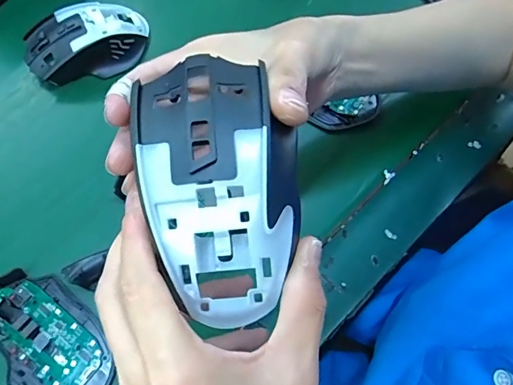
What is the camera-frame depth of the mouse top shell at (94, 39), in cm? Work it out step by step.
Opposite edges: (25, 52), (149, 32)
Actual size parallel to the image plane ≈ 11.8 cm
Size in the image = √((149 − 25)² + (52 − 32)²) = 126 px
Focal length ≈ 430 px
Depth = focal length × actual size / size in the image = 430 × 11.8 / 126 = 40.3 cm
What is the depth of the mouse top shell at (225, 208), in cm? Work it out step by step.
Opposite edges: (210, 55), (223, 329)
Actual size parallel to the image plane ≈ 11.5 cm
Size in the image = √((223 − 210)² + (329 − 55)²) = 274 px
Depth = focal length × actual size / size in the image = 430 × 11.5 / 274 = 18.0 cm
